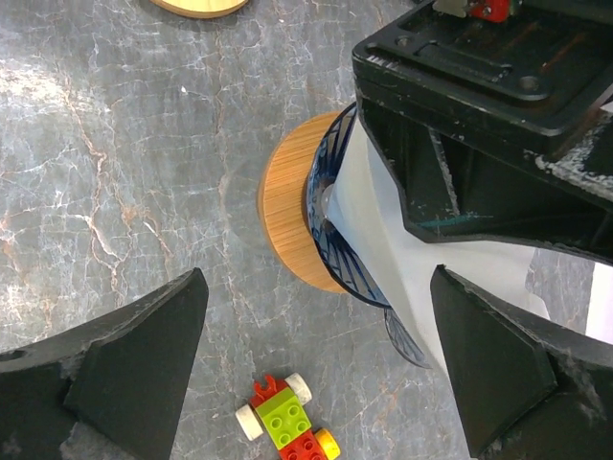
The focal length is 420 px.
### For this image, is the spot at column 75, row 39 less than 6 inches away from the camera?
no

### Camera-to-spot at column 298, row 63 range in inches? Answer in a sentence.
From the viewpoint of this photo, the spot at column 298, row 63 is 14 inches away.

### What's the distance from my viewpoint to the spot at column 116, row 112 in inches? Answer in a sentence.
As far as I can tell, the spot at column 116, row 112 is 12 inches from the camera.

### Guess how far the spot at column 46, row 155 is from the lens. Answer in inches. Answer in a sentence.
From the lens, the spot at column 46, row 155 is about 12 inches away.

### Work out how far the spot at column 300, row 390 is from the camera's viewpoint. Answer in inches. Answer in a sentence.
The spot at column 300, row 390 is at a depth of 14 inches.

